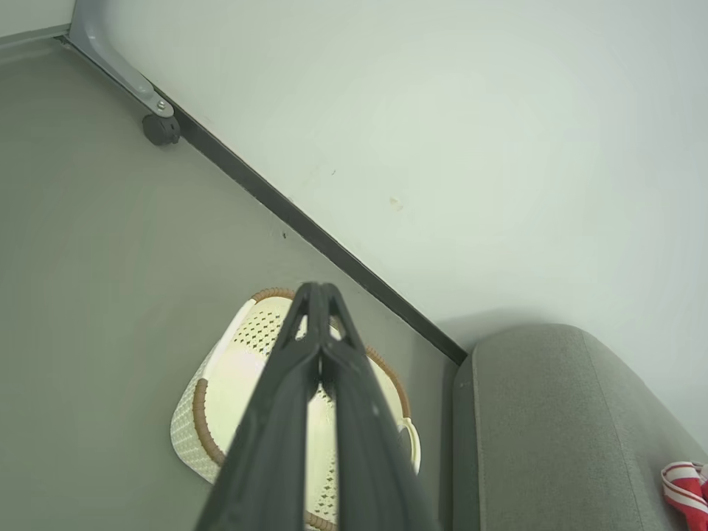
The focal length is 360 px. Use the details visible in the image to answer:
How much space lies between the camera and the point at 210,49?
0.597m

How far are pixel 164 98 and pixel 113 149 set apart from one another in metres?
0.157

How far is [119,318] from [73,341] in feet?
0.203

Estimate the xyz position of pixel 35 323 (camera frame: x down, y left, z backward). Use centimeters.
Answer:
(6.8, 37.6, -37.6)

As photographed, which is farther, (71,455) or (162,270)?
(162,270)

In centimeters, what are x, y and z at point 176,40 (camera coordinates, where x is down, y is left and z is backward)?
(-39.1, 30.6, -59.7)

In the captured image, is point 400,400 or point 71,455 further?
point 400,400

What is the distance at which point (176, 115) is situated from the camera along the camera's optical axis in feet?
2.210

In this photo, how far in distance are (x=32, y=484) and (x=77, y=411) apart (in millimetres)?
80

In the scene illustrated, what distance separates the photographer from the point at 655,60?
19.74 inches

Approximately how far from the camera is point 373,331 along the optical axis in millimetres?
793

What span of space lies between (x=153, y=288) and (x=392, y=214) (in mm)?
454

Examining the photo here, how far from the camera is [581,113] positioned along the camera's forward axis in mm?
560

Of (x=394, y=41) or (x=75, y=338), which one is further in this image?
(x=394, y=41)

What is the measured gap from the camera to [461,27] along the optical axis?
52.6 cm

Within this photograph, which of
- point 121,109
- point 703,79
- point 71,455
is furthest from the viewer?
point 121,109

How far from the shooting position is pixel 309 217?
2.510ft

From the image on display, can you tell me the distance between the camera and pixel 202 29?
58.2cm

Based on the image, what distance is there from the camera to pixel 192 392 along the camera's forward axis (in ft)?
1.239

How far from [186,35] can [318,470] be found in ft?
2.415

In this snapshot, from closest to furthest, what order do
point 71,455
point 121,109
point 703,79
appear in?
1. point 71,455
2. point 703,79
3. point 121,109

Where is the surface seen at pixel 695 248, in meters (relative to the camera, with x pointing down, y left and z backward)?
(-0.029, -0.577, -0.642)

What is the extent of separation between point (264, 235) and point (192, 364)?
311 mm
